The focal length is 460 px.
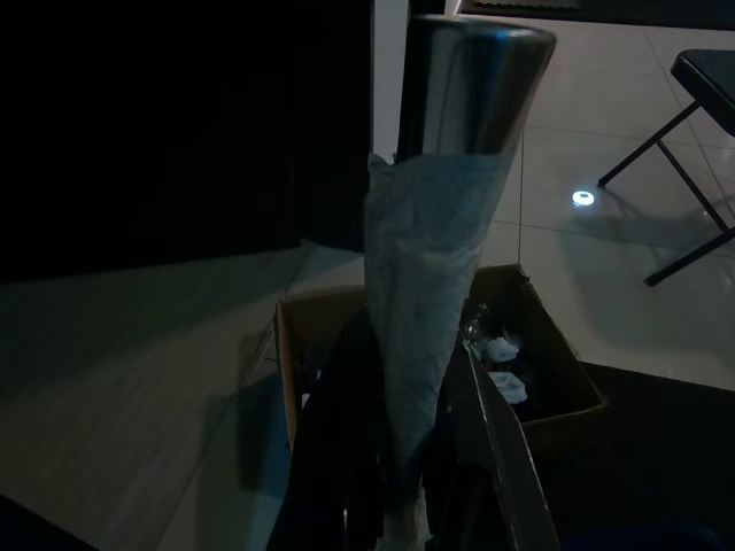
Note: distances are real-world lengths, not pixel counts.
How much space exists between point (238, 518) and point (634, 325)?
2.878ft

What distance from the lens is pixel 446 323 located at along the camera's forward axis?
0.209 ft

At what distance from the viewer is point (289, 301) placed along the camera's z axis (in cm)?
81.3

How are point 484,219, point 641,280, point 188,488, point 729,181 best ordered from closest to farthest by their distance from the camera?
point 484,219, point 188,488, point 641,280, point 729,181

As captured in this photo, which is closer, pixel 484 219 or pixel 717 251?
pixel 484 219

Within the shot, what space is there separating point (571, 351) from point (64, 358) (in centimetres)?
97.4

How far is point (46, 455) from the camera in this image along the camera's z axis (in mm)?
824

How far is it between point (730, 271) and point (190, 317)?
4.179 ft

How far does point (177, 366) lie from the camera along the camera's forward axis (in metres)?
0.93

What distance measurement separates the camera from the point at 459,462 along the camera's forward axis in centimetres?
6.2

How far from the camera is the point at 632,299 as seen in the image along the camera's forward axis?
1.04 meters

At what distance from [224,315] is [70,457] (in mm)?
379

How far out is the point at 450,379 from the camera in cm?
7.1

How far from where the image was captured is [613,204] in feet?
4.20

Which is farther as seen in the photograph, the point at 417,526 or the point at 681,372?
the point at 681,372

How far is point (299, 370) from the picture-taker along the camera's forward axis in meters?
0.85

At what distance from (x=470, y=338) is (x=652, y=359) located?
40.1 centimetres

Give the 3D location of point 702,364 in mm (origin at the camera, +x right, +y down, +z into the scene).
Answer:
(679, 174, 915)

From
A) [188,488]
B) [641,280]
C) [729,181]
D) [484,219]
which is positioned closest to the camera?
[484,219]

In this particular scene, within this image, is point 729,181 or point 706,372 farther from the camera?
point 729,181

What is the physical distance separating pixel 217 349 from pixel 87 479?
1.023ft

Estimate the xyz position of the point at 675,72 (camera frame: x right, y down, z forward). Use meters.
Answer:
(0.714, -0.471, 1.043)

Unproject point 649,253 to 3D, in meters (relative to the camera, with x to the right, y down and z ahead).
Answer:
(0.715, -0.062, 1.144)
